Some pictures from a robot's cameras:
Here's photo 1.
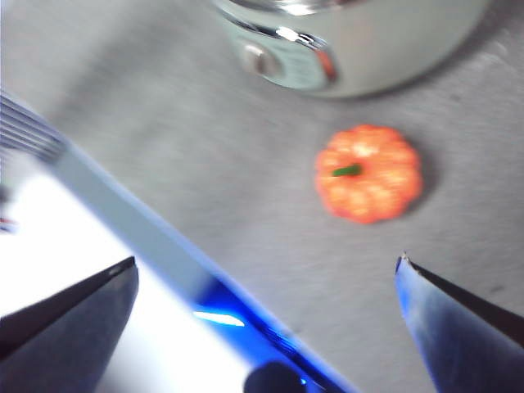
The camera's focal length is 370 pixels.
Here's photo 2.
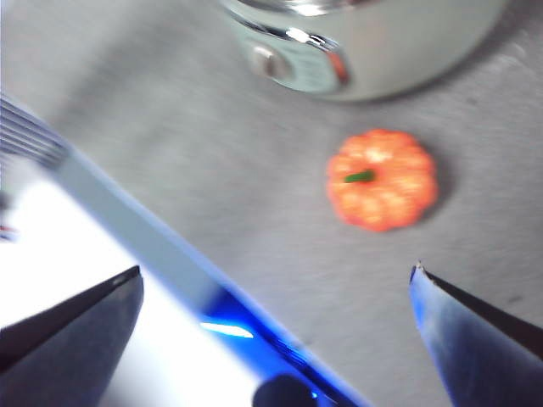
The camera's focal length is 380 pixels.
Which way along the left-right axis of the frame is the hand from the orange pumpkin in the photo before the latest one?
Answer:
left
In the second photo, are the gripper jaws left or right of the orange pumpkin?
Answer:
left
